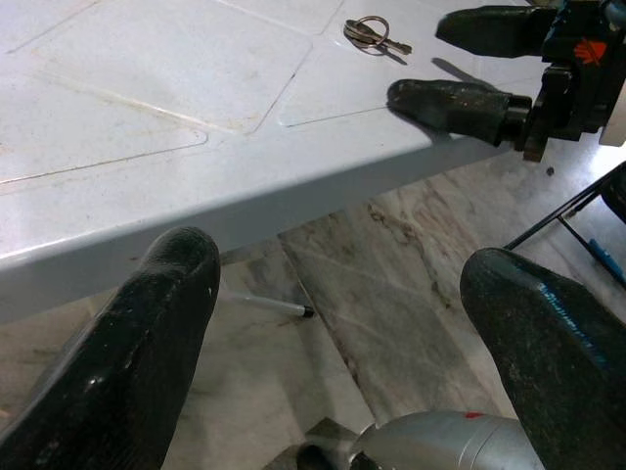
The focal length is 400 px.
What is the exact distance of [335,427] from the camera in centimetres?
84.4

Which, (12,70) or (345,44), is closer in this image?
(12,70)

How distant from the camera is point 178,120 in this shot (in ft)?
0.602

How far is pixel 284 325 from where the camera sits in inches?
35.63

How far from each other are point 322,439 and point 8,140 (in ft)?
2.715

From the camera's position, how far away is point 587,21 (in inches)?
7.40

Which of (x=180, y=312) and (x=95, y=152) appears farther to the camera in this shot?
(x=95, y=152)

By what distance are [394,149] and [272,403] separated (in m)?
0.747

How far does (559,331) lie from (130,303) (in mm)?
72

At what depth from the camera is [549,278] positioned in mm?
75

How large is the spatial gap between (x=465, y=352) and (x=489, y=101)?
0.929 metres

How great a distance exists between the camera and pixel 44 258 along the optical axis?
0.133 metres

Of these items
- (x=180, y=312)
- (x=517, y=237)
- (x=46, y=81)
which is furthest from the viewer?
(x=517, y=237)

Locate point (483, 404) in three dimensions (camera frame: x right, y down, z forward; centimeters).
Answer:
(40.4, 40.9, 96.1)

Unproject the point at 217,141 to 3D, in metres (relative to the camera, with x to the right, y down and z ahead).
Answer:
(-0.046, -0.044, 0.183)

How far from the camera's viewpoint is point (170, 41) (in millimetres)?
213

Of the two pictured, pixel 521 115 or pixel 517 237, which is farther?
pixel 517 237

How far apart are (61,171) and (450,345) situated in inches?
39.78

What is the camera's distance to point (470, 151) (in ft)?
0.823

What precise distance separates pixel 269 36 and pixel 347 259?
0.828 m

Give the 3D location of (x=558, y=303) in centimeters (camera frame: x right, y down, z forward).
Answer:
(4.2, 1.2, 6.9)

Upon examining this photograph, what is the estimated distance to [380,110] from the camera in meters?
0.232

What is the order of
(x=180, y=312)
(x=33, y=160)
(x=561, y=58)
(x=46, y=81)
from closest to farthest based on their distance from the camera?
1. (x=180, y=312)
2. (x=33, y=160)
3. (x=46, y=81)
4. (x=561, y=58)
